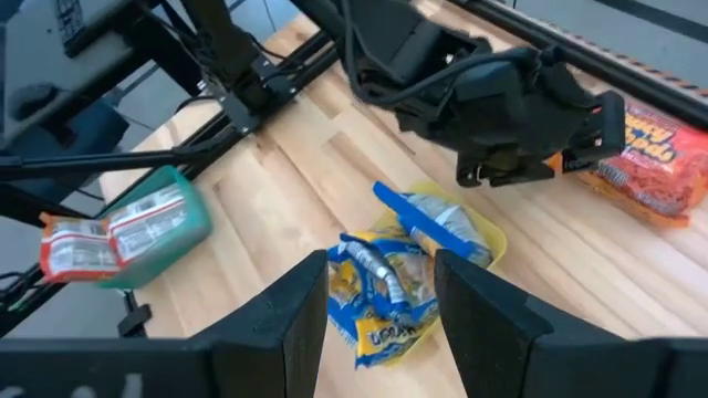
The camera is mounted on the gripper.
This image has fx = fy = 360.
Determine the left-right offset of the orange Maruchan noodle packet at <653, 178> from the fingertips. A rough figure will do. Measured left/right from the fingertips, the orange Maruchan noodle packet at <653, 178> sits 12 inches to the right.
The yellow tray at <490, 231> - right of the hand or not? Answer yes or no. Yes.
